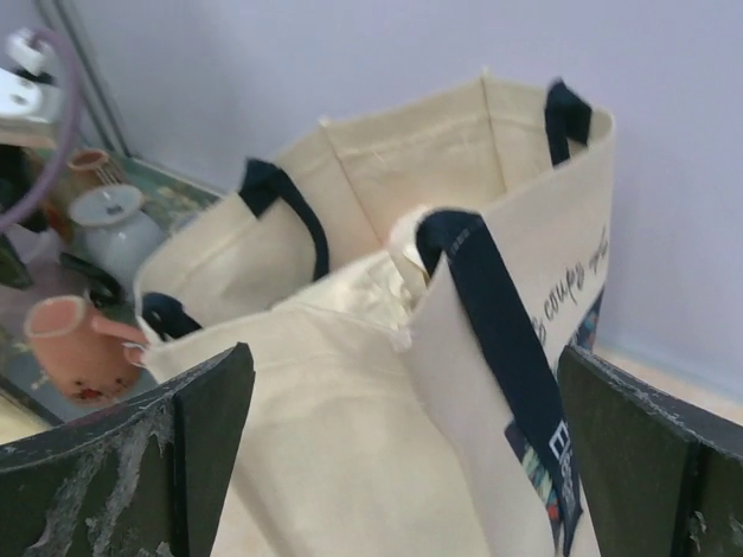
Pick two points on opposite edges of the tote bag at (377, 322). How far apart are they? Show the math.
Real size: about 26.6 cm
Endpoints: (141, 322), (594, 322)
Size in the image = 594 - 141 = 453 px
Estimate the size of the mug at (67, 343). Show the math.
Real size: about 10.3 cm
Endpoints: (25, 319), (136, 382)
Size in the image = sqrt((136 - 25)^2 + (382 - 319)^2) = 128 px
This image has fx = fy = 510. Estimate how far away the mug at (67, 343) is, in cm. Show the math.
Distance = focal length * real size / size in the image = 510 * 10.3 / 128 = 41.0 cm
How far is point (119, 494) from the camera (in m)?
0.081
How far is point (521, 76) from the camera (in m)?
0.404
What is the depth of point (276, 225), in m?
0.410
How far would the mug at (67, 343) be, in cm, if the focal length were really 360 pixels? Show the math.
Distance = focal length * real size / size in the image = 360 * 10.3 / 128 = 29.0 cm
